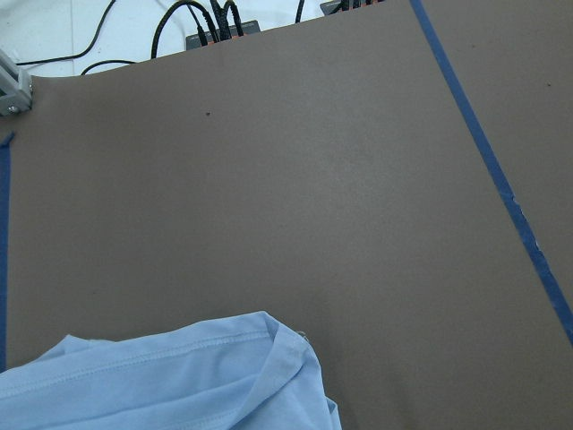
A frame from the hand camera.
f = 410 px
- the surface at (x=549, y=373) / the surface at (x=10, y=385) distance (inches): 15
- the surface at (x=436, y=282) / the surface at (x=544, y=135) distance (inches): 6
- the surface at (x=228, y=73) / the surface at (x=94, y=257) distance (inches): 8
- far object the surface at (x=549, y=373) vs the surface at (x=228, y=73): surface at (x=228, y=73)
